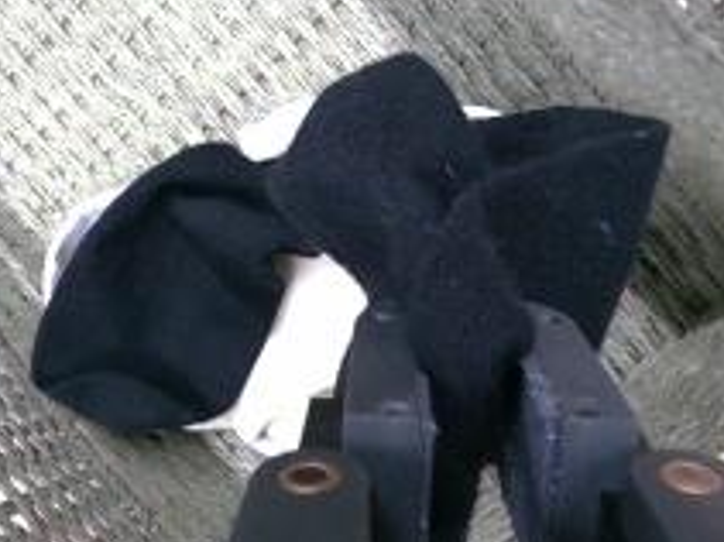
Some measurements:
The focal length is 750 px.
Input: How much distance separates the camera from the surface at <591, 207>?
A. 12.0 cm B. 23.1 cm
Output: A
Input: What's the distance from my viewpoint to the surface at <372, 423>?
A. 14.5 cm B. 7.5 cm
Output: B
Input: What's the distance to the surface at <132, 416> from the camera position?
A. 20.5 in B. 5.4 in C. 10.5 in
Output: C
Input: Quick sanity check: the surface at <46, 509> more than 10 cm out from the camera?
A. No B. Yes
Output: B
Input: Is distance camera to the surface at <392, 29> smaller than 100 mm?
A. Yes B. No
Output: B
